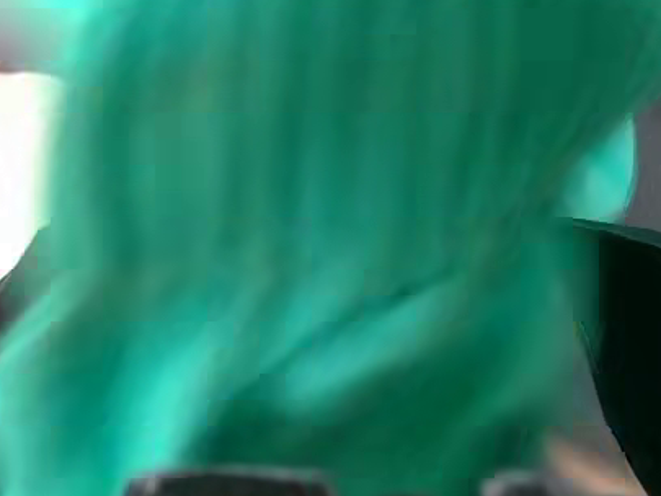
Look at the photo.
How far is pixel (653, 292) from where the picture was taken in millimeters? No need to be exact.
Answer: About 79mm from the camera.
Estimate the camera's range to pixel (332, 426). (in millimeters) No need to be exact.
Answer: Its depth is about 71mm.
Pixel (652, 323) is how far from the camera in millimeters? No need to be exact.
Answer: 81mm or so.
Check whether the distance from the camera to pixel (469, 198) is below 100mm.
Answer: Yes.
Please give distance of pixel (260, 405) from pixel (369, 379). (in millimeters) No need to be exact.
Answer: Approximately 12mm.
distance camera pixel (394, 245)
(in millimeters) No need to be exact.
Answer: Roughly 67mm.
Estimate the distance between the camera and pixel (260, 405). (in millimeters) No need to be exact.
Answer: About 68mm from the camera.
